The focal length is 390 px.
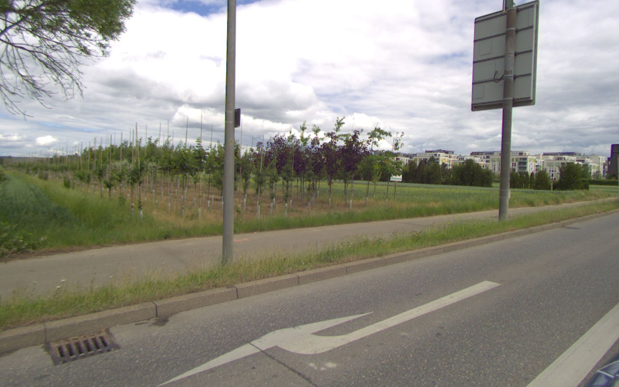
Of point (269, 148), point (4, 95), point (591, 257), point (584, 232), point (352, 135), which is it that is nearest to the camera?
point (591, 257)

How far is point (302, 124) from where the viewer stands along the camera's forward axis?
1257 inches

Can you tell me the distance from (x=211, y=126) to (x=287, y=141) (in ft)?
42.5

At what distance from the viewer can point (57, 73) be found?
847 cm

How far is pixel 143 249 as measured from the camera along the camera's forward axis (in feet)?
31.6

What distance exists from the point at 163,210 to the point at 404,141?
1547cm

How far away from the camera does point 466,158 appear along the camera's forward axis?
7469cm

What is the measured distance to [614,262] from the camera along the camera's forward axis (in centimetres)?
740

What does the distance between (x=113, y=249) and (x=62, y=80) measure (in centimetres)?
433

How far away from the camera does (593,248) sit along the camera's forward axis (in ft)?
28.5

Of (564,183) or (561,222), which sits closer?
(561,222)

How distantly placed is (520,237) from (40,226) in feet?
45.7

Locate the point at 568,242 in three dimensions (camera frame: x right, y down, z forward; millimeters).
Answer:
(6279, 1135, 9619)

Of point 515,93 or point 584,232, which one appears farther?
point 515,93

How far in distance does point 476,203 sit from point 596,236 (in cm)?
1648

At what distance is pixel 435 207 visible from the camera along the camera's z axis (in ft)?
74.6

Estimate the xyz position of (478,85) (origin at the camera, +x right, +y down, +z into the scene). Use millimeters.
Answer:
(6434, -3959, 14803)

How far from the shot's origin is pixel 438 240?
8.46 metres

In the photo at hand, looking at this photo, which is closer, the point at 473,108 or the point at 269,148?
the point at 473,108

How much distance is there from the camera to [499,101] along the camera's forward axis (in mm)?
14430

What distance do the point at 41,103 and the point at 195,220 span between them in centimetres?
551

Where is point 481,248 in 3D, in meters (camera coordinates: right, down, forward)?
(3.72, 1.15, 8.52)

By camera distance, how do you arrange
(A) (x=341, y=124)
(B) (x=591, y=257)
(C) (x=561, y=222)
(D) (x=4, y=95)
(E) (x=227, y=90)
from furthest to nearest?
(A) (x=341, y=124)
(C) (x=561, y=222)
(D) (x=4, y=95)
(B) (x=591, y=257)
(E) (x=227, y=90)
